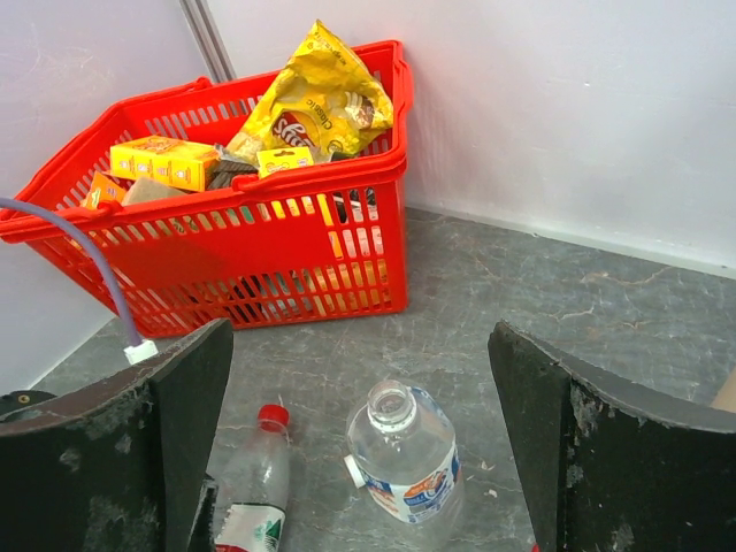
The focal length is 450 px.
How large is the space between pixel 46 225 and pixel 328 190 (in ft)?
0.97

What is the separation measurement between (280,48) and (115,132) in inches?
11.14

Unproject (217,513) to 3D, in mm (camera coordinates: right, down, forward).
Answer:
(-131, 209, 396)

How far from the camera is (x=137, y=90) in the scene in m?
0.71

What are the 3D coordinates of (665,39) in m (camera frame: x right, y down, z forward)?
(0.292, -0.232, 0.435)

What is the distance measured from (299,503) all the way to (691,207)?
54.2 centimetres

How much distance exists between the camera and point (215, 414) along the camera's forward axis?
133mm

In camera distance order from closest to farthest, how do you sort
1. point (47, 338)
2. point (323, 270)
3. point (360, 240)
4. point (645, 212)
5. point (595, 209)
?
point (360, 240), point (323, 270), point (645, 212), point (595, 209), point (47, 338)

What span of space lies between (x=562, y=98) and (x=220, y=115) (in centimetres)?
47.6

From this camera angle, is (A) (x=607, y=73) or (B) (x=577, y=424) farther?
(A) (x=607, y=73)

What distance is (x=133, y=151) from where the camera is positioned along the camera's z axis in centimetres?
59.9

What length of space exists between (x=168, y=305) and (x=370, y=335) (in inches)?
10.21

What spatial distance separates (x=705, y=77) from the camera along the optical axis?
0.44 m

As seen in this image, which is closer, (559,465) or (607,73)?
(559,465)

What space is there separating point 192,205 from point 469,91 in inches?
15.00

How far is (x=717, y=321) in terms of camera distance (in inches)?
18.66

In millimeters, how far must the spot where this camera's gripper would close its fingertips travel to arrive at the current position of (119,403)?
80

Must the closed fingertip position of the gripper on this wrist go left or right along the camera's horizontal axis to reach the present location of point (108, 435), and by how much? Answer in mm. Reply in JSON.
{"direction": "left", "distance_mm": 43}

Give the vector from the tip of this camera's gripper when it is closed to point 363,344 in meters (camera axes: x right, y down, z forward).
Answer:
(0.000, 0.064, 0.405)

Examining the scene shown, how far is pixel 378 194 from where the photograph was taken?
42.2cm

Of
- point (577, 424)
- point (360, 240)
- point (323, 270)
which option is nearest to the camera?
point (577, 424)

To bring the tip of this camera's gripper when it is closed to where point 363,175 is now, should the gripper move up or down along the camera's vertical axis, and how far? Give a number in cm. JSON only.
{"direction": "up", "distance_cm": 10.7}

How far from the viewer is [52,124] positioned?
2.057 ft

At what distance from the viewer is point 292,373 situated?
54.6 centimetres

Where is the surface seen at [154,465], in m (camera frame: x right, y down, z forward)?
(-0.045, 0.040, 0.094)

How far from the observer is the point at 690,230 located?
0.54 m
